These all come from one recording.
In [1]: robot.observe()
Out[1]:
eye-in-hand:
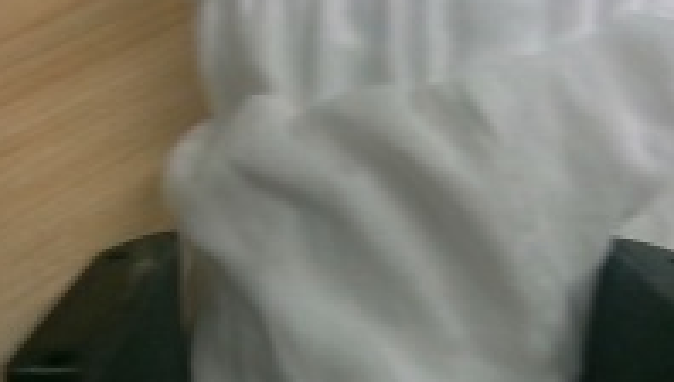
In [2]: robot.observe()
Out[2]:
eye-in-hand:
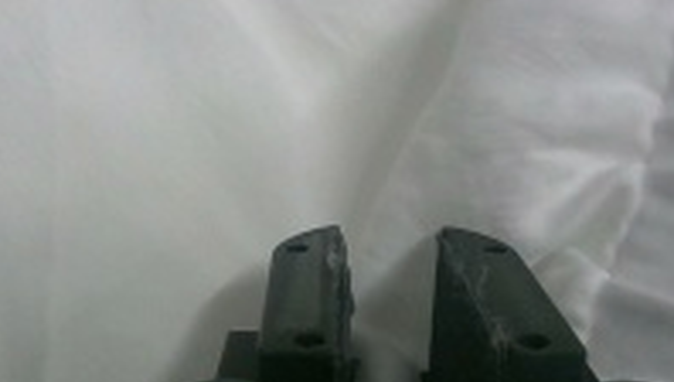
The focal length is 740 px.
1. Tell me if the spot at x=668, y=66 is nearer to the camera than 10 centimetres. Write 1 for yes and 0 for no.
0
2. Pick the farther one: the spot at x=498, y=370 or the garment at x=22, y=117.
The garment at x=22, y=117.
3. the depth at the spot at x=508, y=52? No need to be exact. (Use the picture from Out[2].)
13 centimetres.
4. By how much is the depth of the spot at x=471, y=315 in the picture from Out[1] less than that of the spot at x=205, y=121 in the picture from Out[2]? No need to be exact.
4 centimetres.
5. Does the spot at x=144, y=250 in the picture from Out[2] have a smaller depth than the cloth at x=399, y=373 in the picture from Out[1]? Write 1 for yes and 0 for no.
0
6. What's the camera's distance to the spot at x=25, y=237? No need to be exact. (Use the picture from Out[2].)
12 centimetres.
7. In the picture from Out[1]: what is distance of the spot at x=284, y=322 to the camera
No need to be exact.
9 centimetres.
